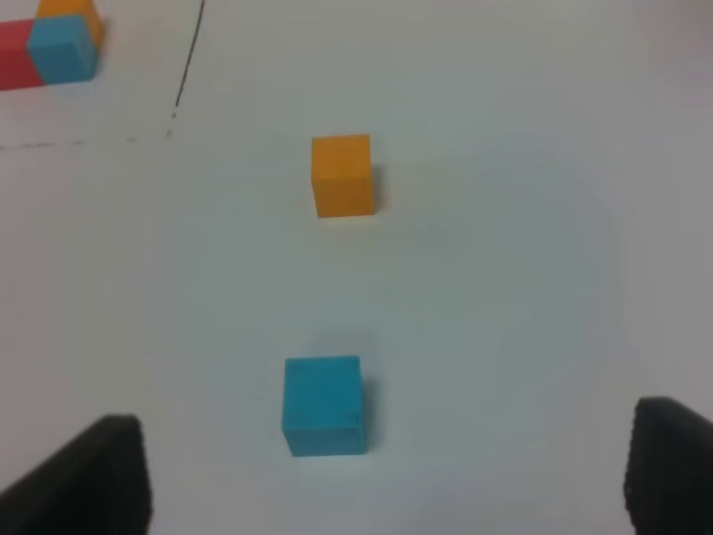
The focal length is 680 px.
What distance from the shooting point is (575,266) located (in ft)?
1.308

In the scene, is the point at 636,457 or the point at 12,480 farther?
the point at 12,480

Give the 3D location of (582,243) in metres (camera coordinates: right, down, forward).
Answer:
(0.134, -0.015, 0.409)

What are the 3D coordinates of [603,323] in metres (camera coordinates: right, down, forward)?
(0.134, 0.030, 0.374)

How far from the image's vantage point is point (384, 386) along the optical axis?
356 mm

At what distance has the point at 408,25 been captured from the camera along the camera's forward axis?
55.8cm

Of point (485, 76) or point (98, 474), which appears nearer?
point (98, 474)

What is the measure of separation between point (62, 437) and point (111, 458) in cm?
27.1

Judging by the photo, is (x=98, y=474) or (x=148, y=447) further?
(x=148, y=447)

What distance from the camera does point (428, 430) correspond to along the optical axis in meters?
0.341

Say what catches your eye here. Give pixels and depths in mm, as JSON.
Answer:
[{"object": "orange block", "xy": [342, 174], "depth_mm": 408}, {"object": "blue block", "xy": [324, 405], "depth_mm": 318}, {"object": "template", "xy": [55, 47], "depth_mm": 503}]

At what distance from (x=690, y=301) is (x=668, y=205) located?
0.073 meters

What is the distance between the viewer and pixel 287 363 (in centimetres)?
33.1

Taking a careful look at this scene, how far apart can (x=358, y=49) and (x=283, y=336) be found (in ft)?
0.883

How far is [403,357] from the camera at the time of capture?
36.7cm

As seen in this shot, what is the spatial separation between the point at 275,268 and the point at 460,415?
0.141m

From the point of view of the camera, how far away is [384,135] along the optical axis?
477 millimetres

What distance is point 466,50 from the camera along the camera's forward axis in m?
0.534
